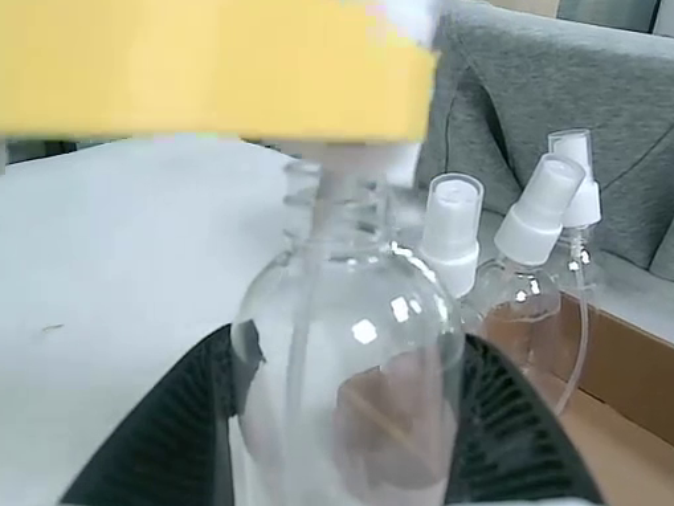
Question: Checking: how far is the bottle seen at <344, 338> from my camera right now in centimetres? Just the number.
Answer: 10.4

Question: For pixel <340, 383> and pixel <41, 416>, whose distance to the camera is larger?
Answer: pixel <41, 416>

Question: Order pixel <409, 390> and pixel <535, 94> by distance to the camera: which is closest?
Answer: pixel <409, 390>

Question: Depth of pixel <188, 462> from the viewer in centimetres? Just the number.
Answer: 9.0

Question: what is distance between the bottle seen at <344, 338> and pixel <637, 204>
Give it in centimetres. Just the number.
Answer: 33.9

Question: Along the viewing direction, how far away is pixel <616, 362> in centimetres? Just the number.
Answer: 30.5

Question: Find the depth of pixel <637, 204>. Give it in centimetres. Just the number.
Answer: 37.9

